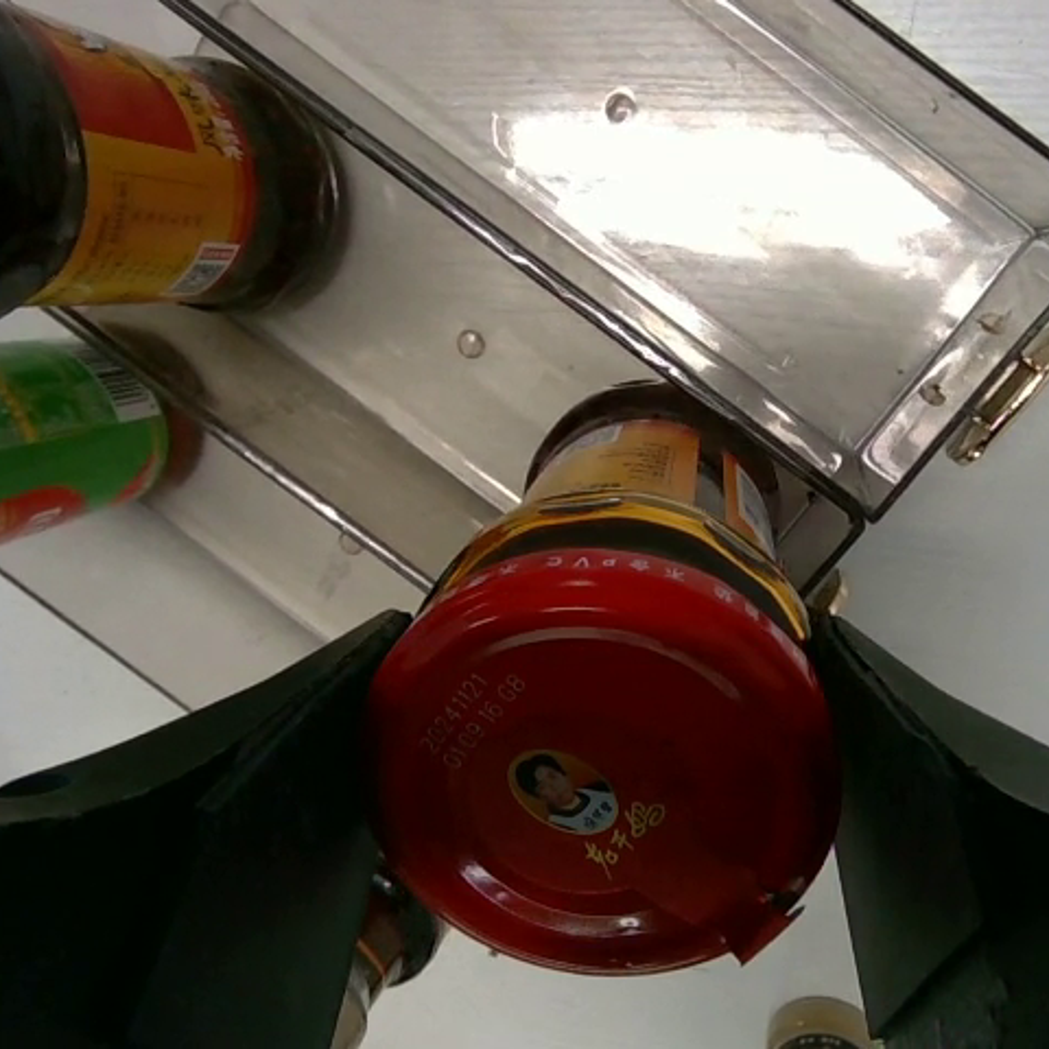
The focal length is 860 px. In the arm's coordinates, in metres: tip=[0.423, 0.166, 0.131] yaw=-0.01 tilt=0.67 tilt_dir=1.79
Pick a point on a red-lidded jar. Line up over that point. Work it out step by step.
Red-lidded jar: pixel (597, 726)
Where the gripper would land: (614, 632)
Offset right in the image ≈ 0.008 m
Offset up in the image ≈ 0.002 m
Image right, in the arm's axes = (cos(yaw), sin(yaw)) = (cos(-0.01), sin(-0.01)) = (1.000, -0.010)
Image up, in the arm's axes = (-sin(yaw), cos(yaw)) = (0.010, 1.000)
Move = offset right * image right + offset up * image up = 0.008 * (1.000, -0.010) + 0.002 * (0.010, 1.000) = (0.008, 0.002) m
Target = tip + move = (0.423, 0.166) + (0.008, 0.002) = (0.431, 0.168) m
Length of the move = sqrt(0.008^2 + 0.002^2) = 0.008 m
Already lined up (within 0.02 m)? 0.008 < 0.02, so yes
